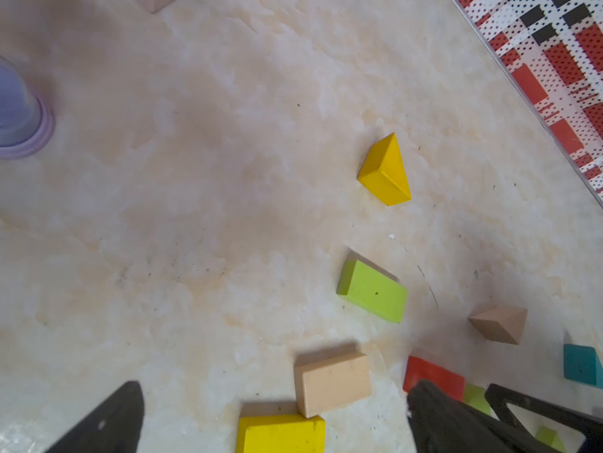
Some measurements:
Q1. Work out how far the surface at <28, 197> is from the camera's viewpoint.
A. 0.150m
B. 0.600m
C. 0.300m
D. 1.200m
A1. A

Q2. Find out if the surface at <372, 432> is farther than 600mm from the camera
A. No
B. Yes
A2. A

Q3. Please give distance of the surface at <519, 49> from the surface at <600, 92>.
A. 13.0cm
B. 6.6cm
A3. A

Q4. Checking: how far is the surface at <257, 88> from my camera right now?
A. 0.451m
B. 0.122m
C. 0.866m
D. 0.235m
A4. D

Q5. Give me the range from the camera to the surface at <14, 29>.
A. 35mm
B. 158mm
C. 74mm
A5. B

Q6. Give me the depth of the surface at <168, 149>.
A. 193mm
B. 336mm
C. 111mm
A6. A

